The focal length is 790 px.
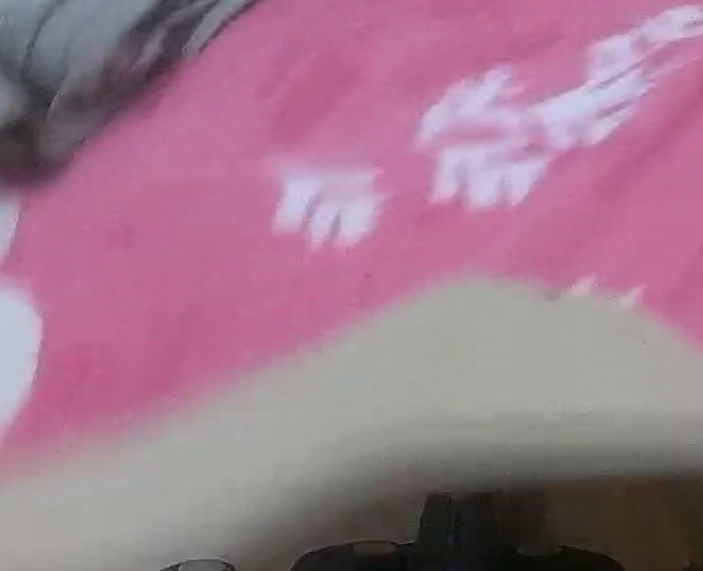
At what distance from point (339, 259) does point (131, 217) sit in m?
0.104

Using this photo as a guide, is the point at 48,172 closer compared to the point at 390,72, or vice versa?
the point at 390,72

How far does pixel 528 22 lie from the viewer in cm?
31.4

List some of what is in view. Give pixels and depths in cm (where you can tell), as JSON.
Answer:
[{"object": "pink bedspread", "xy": [476, 92], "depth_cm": 28.6}, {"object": "beige garment", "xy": [530, 399]}]

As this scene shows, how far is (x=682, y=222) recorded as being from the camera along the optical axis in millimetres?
215

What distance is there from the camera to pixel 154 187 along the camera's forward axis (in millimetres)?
314

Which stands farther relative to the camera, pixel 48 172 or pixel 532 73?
pixel 48 172

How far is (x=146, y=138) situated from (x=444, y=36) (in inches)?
5.46

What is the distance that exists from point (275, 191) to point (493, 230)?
84 mm

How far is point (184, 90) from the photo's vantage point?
1.219 ft

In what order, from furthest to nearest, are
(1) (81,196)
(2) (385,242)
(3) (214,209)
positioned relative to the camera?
(1) (81,196), (3) (214,209), (2) (385,242)

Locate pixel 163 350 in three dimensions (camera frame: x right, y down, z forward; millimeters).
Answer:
(-59, 20, 245)

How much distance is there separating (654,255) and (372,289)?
0.081 m

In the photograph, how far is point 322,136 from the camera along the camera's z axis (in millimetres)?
295

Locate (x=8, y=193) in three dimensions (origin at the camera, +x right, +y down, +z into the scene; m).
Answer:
(-0.169, -0.045, 0.363)

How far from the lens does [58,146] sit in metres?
0.360

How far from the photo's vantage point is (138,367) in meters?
0.244

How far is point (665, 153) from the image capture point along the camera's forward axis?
0.773 feet
